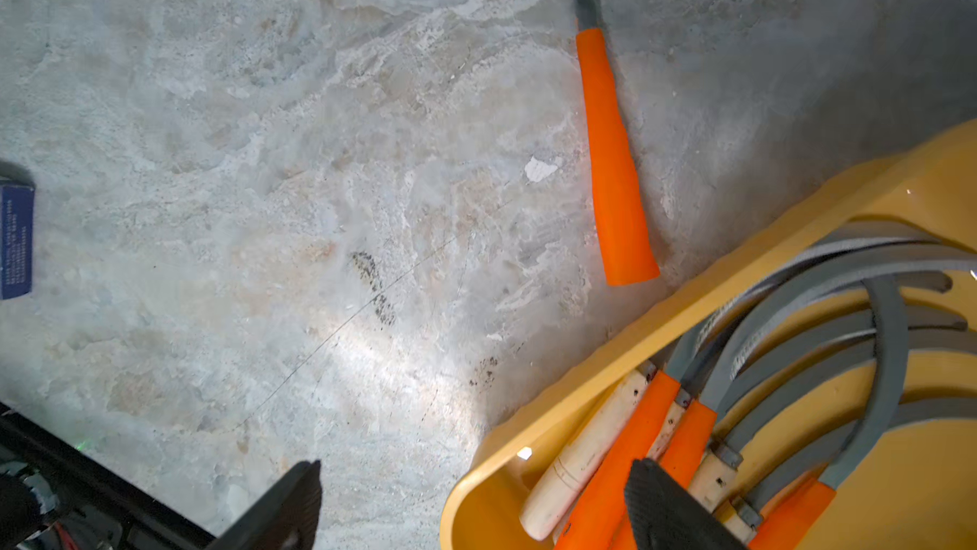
**Vertically, in the gripper's view, how far is the orange handle at (621, 222) from the jaws' center line?**
up 0.012 m

**Measured only along the gripper's pointing direction, how far away from the fingertips is the orange-handled sickle at (783, 529)?**
0.084 m

**from the fingertips, is the yellow tray at (892, 543) under 0.6 m away
Write 1 for yes and 0 for no.**
1

**The orange-handled sickle at (783, 529), left of the hand or right of it?**
right

**Tell me the up/down offset of the orange-handled sickle at (783, 529) relative to the end effector's line of sight in the wrist image.**
down 0.163 m

**how far is the orange handle at (621, 222) off the gripper centerline, left or right?**
right 0.094 m

